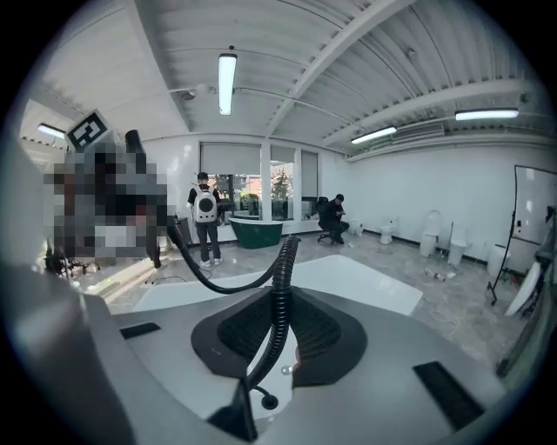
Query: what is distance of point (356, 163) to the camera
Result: About 396.9 centimetres
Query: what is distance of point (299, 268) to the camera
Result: About 95.9 centimetres
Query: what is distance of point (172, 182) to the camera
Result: About 250.5 centimetres
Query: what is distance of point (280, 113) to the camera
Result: About 204.9 centimetres
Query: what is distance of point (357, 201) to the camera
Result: About 421.1 centimetres
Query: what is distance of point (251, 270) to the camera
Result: About 200.3 centimetres
